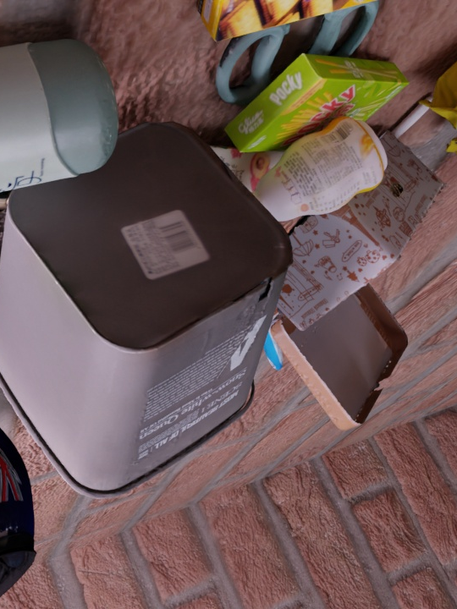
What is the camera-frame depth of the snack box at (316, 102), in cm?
61.4
